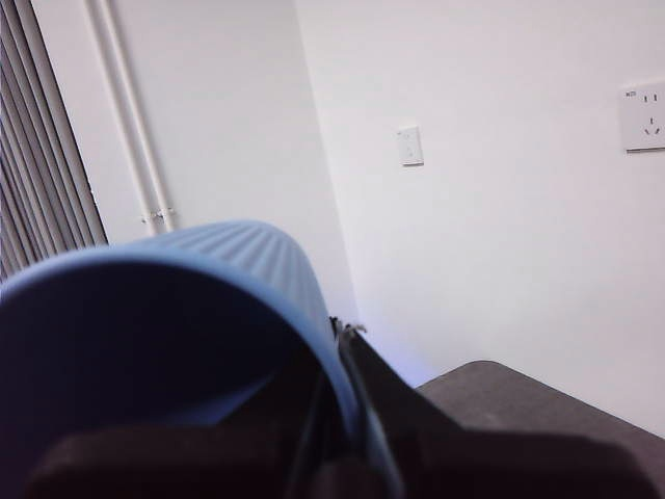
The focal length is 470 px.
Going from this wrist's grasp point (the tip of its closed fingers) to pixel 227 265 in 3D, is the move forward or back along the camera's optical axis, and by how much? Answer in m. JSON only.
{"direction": "back", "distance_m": 0.028}

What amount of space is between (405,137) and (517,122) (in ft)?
1.040

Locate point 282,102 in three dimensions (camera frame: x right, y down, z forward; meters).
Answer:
(-0.179, -0.444, 1.431)

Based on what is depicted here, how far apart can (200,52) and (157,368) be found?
4.617 feet

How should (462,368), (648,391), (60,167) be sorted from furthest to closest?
(60,167), (462,368), (648,391)

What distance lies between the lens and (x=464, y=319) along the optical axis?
1.088m

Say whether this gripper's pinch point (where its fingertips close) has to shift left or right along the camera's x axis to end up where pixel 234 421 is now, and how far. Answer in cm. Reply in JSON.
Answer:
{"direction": "left", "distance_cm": 1.9}

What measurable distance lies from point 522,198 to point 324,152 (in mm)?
748

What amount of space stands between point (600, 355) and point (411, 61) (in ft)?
2.257

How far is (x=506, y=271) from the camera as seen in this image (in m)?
0.945

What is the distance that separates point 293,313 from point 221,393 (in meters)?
0.100

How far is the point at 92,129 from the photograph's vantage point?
4.834ft

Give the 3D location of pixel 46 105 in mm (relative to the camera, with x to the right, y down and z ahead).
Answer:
(-999, -484, 1595)

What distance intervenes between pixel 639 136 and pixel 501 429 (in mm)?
536

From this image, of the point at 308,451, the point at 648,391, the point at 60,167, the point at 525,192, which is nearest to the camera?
the point at 308,451

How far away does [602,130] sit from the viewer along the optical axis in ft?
2.348

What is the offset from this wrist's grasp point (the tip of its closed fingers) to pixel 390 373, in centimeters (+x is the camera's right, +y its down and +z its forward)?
(1.0, -0.2, -2.1)

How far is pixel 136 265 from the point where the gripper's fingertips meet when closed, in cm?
7.4

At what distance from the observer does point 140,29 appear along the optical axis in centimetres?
136.2

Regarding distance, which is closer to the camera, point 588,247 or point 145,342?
point 145,342

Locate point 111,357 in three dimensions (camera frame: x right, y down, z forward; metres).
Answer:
(-0.072, 0.034, 0.148)

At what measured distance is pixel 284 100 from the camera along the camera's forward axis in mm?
1429

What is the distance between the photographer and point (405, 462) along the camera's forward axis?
64 mm

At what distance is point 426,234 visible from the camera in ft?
3.704

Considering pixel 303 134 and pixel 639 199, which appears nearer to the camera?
pixel 639 199

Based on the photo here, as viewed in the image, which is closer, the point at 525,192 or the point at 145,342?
the point at 145,342

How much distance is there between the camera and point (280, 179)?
151.5cm
